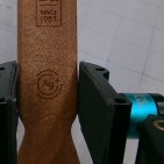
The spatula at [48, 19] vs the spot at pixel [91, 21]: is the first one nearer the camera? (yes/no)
Yes.
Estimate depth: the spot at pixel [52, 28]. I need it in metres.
0.09 metres.
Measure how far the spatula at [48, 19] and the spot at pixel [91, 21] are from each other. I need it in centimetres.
10 centimetres.
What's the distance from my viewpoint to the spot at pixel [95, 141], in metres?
0.09 metres.
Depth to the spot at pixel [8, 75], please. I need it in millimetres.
85 millimetres.
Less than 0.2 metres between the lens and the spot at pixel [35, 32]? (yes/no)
Yes.
